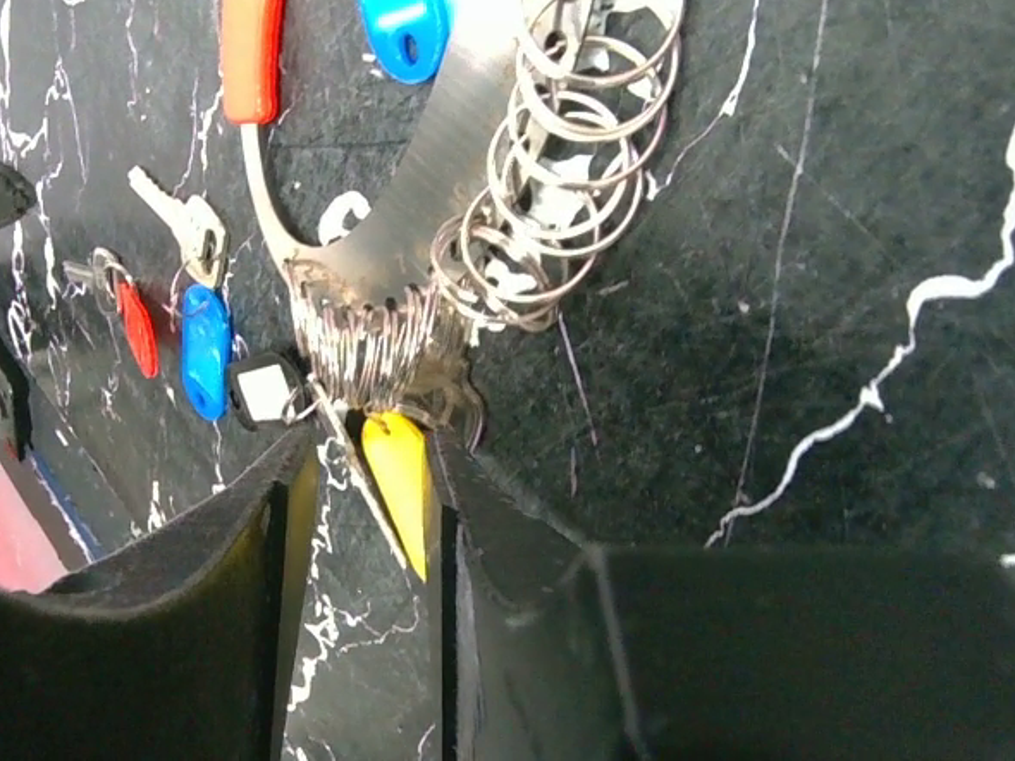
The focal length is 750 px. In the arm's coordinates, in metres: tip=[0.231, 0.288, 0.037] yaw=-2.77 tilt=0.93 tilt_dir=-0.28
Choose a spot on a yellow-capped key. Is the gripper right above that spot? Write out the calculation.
Yellow-capped key: pixel (399, 469)
Where the gripper would land: (426, 416)
Offset right in the image ≈ -0.007 m
Offset up in the image ≈ -0.016 m
Image right, in the arm's axes = (cos(yaw), sin(yaw)) = (cos(-2.77), sin(-2.77)) = (-0.932, -0.363)
Image up, in the arm's axes = (-sin(yaw), cos(yaw)) = (0.363, -0.932)
Move = offset right × image right + offset up × image up = -0.007 × (-0.932, -0.363) + (-0.016) × (0.363, -0.932) = (0.001, 0.017) m
New position = tip + move = (0.231, 0.288) + (0.001, 0.017) = (0.232, 0.305) m
Distance to move = √(0.001² + 0.017²) = 0.017 m
Lined up (within 0.02 m)? 0.017 < 0.02, so yes
